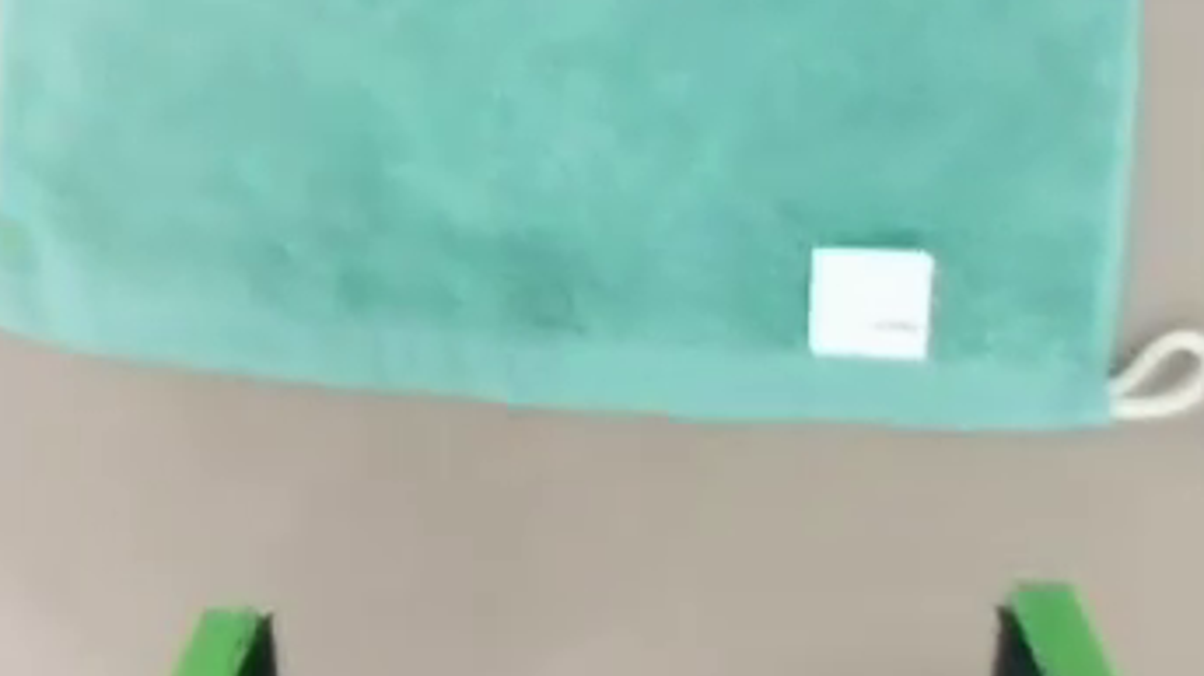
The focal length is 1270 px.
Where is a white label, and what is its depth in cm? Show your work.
Position in the image: (869, 299)
Endpoints: (810, 304), (929, 304)
Apparent size = 929 - 810 = 119 px
Physical size ≈ 3.3 cm
Depth = focal length × physical size / apparent size = 1270 × 3.3 / 119 = 35.2 cm
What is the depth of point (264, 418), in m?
0.360
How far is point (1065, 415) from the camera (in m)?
0.339
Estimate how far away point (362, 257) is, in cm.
35.0
